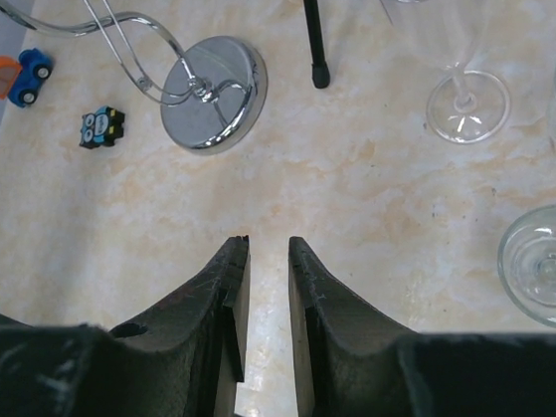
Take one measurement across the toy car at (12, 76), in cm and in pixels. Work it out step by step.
Physical size ≈ 8.9 cm
Opposite edges: (0, 98), (27, 50)
Apparent size = √((27 - 0)² + (98 - 50)²) = 55 px
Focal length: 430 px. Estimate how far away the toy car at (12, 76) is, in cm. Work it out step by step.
Depth = focal length × physical size / apparent size = 430 × 8.9 / 55 = 69.6 cm
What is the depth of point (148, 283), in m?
0.517
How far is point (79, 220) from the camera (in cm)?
60.0
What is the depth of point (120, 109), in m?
0.608
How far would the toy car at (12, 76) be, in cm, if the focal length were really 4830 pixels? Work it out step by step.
Depth = focal length × physical size / apparent size = 4830 × 8.9 / 55 = 781.6 cm
